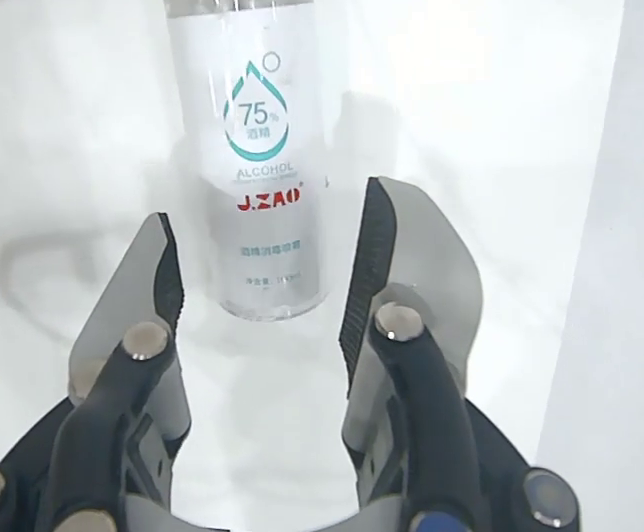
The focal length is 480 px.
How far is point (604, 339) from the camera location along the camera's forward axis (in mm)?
885

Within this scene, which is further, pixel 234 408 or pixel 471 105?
pixel 234 408

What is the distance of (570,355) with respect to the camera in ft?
2.98

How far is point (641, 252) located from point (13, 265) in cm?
88.6

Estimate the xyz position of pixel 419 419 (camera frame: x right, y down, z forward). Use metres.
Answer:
(0.014, 0.024, 0.079)

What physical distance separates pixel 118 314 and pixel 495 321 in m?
0.16

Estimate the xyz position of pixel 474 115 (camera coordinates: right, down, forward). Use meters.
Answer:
(0.052, -0.050, 0.165)

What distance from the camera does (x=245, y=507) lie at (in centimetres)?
26.4

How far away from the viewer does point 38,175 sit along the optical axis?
17.4cm

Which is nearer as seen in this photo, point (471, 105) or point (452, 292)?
point (452, 292)

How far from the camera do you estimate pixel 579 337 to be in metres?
0.89

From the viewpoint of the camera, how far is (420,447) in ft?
0.25

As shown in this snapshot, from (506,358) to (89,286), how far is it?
0.595 feet

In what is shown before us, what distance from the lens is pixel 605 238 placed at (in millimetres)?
795

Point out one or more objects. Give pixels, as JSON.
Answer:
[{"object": "spray bottle", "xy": [248, 108]}]

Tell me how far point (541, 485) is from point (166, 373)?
63 mm

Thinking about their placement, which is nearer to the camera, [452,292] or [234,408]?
[452,292]

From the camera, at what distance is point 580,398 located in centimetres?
95.5
